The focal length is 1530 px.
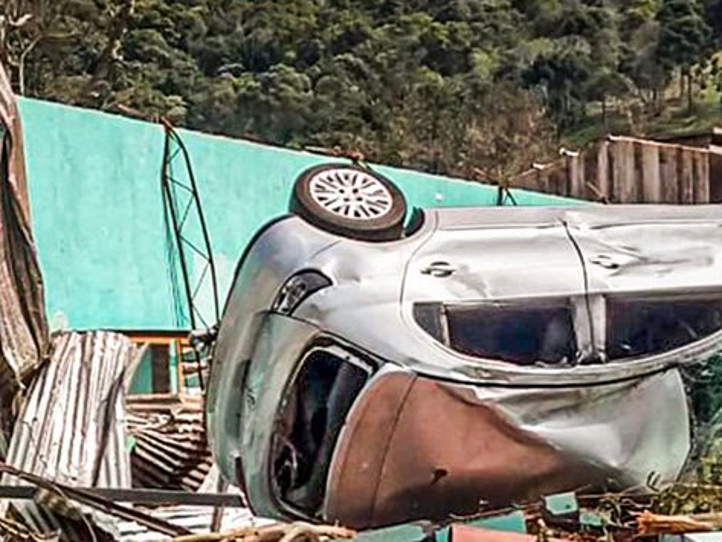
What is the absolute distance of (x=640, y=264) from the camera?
28.0 ft

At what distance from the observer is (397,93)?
45.6 meters

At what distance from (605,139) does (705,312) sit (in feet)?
50.7

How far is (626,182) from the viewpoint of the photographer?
924 inches

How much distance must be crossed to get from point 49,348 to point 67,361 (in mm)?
655

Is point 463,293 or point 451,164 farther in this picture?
point 451,164

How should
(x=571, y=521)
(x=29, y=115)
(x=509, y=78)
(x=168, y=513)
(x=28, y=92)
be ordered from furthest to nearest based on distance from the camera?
(x=509, y=78)
(x=28, y=92)
(x=29, y=115)
(x=168, y=513)
(x=571, y=521)

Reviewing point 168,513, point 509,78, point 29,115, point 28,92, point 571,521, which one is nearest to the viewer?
point 571,521

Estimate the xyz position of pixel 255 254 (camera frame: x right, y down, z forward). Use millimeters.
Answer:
(-593, -94, 8587)

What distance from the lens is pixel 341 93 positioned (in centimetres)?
4415

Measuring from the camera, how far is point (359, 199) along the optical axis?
8.74 metres

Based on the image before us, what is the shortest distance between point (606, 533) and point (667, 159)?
16.3m

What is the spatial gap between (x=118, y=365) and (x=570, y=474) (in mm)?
4736

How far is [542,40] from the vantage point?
62.2m

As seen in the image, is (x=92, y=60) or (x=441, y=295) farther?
(x=92, y=60)

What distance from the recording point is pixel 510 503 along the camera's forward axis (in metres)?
8.10

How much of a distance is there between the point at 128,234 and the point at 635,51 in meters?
48.1

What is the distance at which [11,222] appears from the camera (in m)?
12.6

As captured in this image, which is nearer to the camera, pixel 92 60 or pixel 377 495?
pixel 377 495

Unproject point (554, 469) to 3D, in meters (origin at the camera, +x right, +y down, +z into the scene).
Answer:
(1.03, 1.05, 8.11)

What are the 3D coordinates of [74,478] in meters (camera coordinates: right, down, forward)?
(-1.99, 1.44, 10.51)

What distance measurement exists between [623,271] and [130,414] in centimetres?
516

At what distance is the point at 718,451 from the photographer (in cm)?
855
